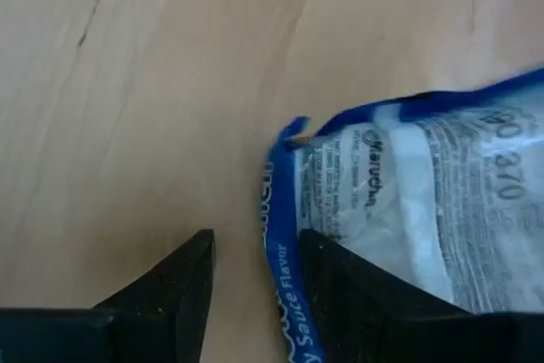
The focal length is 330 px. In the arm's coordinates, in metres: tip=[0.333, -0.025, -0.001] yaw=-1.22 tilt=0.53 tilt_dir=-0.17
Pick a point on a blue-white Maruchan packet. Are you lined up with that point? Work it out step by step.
Blue-white Maruchan packet: pixel (403, 192)
Where the gripper would land: (246, 240)
Offset right in the image ≈ 0.034 m
Offset up in the image ≈ 0.014 m
Image right, in the arm's axes = (cos(yaw), sin(yaw)) = (cos(-1.22), sin(-1.22)) = (0.344, -0.939)
Image up, in the arm's axes = (-sin(yaw), cos(yaw)) = (0.939, 0.344)
Move = offset right × image right + offset up × image up = 0.034 × (0.344, -0.939) + 0.014 × (0.939, 0.344) = (0.025, -0.027) m
Target = tip + move = (0.333, -0.025) + (0.025, -0.027) = (0.358, -0.052) m
Distance to move = √(0.025² + (-0.027)²) = 0.037 m
Lined up (within 0.02 m)? 0.037 ≥ 0.02, so no
